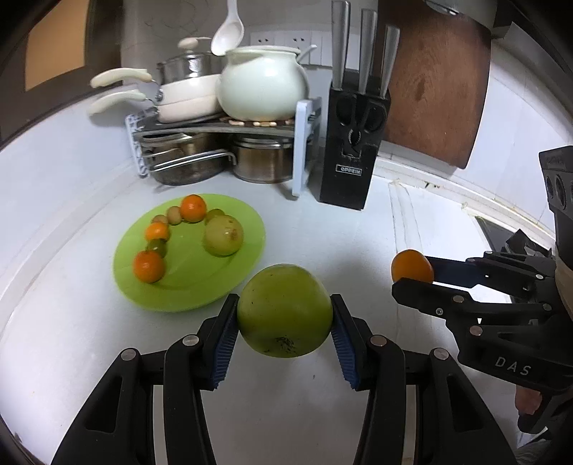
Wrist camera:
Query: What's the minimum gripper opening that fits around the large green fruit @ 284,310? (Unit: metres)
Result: 0.045 metres
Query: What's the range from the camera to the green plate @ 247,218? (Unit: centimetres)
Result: 31.4 centimetres
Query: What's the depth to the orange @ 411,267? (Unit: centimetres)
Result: 13.0 centimetres
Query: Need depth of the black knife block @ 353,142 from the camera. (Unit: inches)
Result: 11.8 inches
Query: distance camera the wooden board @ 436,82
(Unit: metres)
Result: 0.275 metres
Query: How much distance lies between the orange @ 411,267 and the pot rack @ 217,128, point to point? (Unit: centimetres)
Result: 33.7 centimetres
